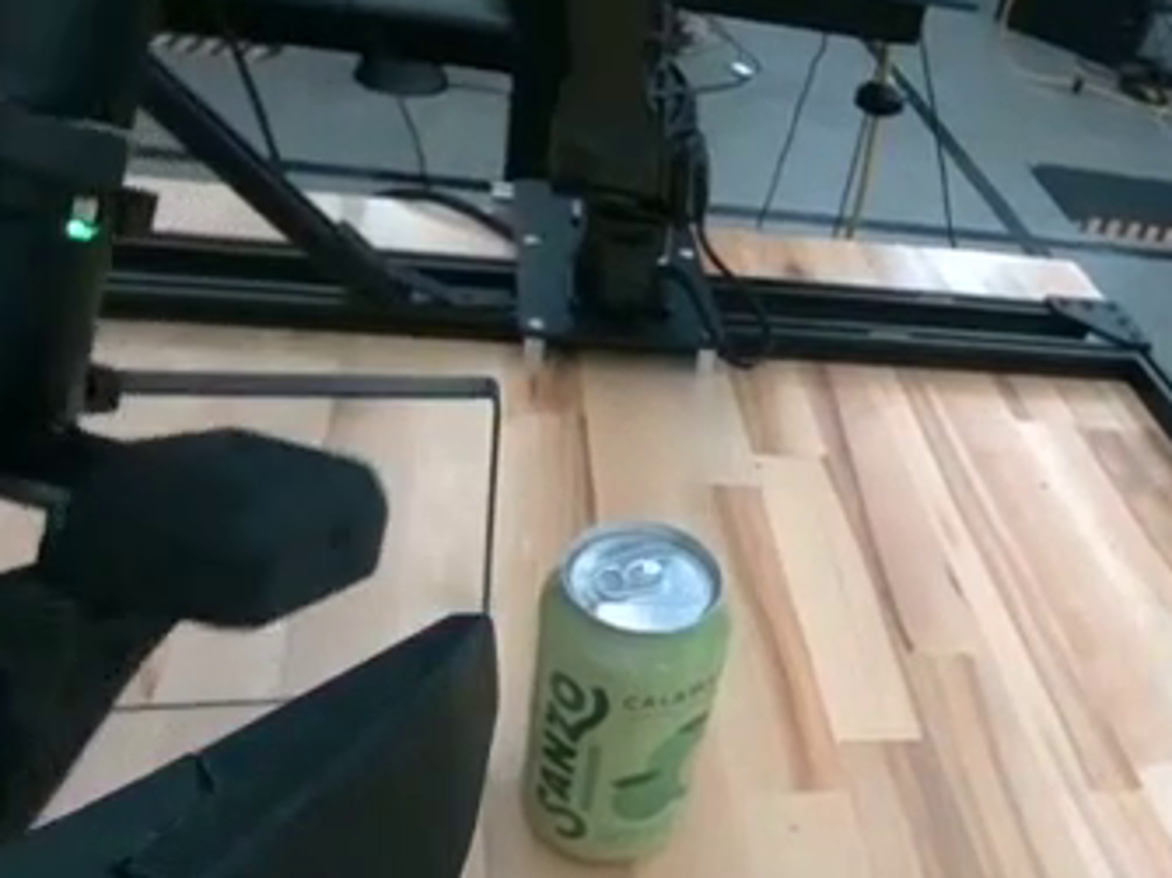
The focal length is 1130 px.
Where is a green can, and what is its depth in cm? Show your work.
Position in the image: (634, 631)
Opposite edges: (536, 684), (711, 700)
Size in pixels = √((711 − 536)² + (700 − 684)²) = 176 px
True size ≈ 5.9 cm
Distance = focal length × true size ÷ size in pixels = 1130 × 5.9 ÷ 176 = 37.9 cm
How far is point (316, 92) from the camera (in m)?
2.952
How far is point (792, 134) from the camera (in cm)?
324.7
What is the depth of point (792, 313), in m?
0.768
